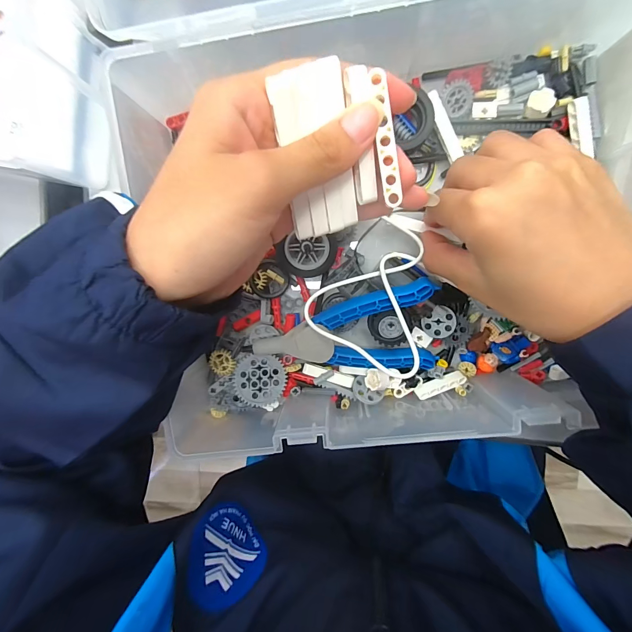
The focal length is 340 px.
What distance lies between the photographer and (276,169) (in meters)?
0.12

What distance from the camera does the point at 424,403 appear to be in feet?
0.82

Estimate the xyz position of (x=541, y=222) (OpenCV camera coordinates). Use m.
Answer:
(0.097, -0.041, 0.147)

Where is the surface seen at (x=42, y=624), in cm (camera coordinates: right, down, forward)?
(-14.9, 16.8, 18.5)

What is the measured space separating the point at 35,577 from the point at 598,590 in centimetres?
32.3

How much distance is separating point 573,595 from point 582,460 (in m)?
0.08

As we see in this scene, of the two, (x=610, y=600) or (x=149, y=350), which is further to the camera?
(x=610, y=600)

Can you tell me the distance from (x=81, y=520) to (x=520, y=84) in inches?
15.74

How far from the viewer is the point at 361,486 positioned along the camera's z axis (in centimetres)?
37.0

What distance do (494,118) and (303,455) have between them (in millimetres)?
356

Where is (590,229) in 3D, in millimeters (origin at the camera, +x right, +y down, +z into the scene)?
(119, -37, 147)

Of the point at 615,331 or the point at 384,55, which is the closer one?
the point at 615,331

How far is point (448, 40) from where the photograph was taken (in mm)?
227

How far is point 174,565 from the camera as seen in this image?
0.753 feet

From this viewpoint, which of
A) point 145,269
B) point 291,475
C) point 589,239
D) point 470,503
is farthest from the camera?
point 291,475

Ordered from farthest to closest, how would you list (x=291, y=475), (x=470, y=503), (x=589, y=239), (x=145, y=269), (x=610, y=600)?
(x=291, y=475) → (x=470, y=503) → (x=610, y=600) → (x=589, y=239) → (x=145, y=269)

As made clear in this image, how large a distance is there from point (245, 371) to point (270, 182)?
0.17 metres

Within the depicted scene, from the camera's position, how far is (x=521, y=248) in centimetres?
14.9

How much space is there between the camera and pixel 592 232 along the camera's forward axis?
0.15m

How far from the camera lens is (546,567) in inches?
8.34

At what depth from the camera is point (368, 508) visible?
351 millimetres

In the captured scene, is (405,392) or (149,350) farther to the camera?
(405,392)

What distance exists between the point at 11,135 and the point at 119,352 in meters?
0.22
